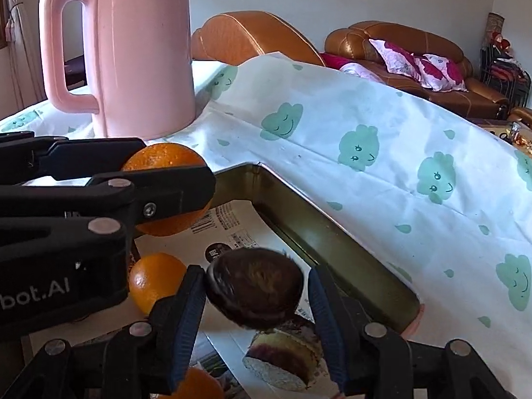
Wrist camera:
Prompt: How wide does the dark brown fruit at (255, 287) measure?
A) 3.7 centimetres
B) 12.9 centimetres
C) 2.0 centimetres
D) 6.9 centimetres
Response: A

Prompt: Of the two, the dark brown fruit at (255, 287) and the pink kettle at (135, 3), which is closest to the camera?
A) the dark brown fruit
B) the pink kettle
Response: A

